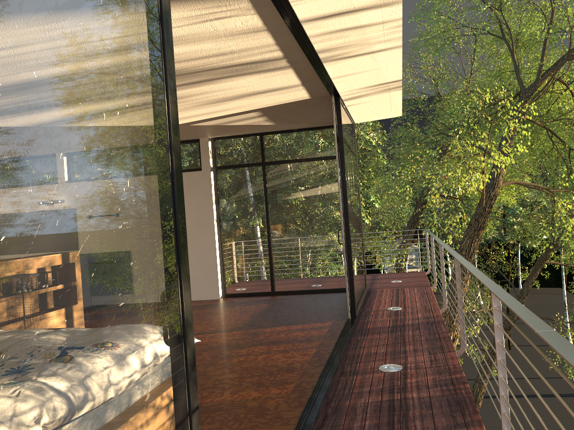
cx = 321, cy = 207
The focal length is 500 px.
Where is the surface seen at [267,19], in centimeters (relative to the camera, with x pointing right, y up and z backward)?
(-35, 122, -322)

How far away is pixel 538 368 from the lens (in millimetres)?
34104

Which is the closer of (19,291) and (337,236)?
(19,291)

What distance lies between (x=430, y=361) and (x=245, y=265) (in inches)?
171

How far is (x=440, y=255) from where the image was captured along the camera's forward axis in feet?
18.4

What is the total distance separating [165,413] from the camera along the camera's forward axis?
1.17 metres

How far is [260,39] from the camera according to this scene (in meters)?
3.52

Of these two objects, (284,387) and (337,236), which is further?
(337,236)

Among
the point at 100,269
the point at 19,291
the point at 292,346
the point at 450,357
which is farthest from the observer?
the point at 292,346

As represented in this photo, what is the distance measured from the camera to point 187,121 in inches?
206

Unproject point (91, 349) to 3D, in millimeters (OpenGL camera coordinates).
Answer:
(-428, -264, -922)

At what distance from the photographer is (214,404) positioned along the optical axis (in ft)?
10.5

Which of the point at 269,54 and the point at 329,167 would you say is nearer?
the point at 269,54

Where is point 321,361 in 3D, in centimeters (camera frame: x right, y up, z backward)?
(0, -124, -396)

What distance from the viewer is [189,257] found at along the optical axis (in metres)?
7.62

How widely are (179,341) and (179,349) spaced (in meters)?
0.02

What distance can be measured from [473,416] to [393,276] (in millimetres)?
5906

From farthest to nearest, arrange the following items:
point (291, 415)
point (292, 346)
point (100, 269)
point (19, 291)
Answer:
point (292, 346) > point (291, 415) > point (100, 269) > point (19, 291)

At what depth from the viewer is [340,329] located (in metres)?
5.02

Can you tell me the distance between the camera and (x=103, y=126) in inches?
40.0

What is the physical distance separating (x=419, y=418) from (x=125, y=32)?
2464mm

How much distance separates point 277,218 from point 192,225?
1318 mm

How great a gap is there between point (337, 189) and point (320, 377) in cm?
409
